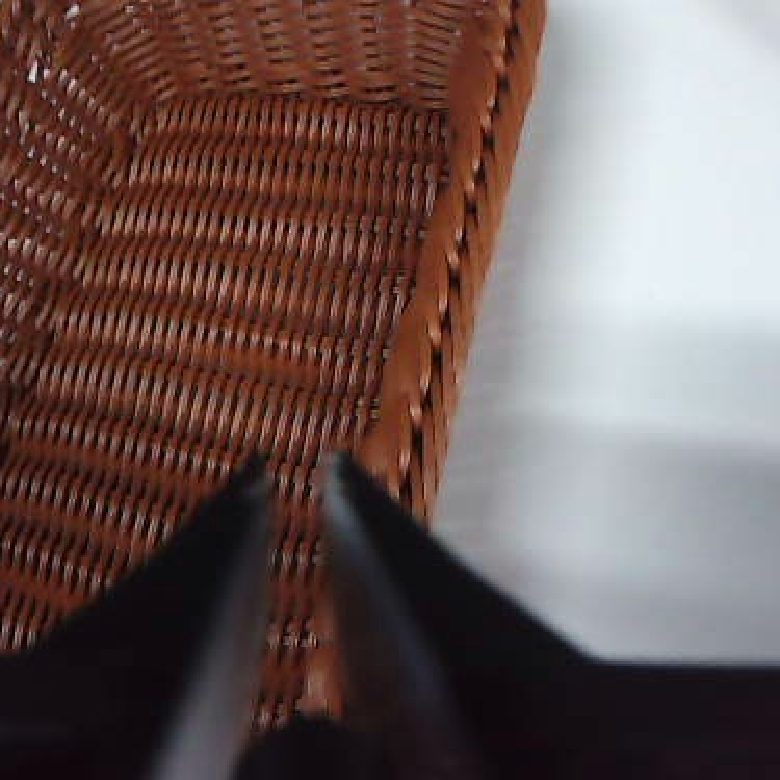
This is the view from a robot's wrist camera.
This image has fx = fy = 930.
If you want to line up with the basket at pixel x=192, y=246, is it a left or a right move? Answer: left
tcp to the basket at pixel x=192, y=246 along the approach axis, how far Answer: approximately 8.3 inches
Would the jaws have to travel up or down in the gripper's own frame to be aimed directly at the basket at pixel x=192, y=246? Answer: down
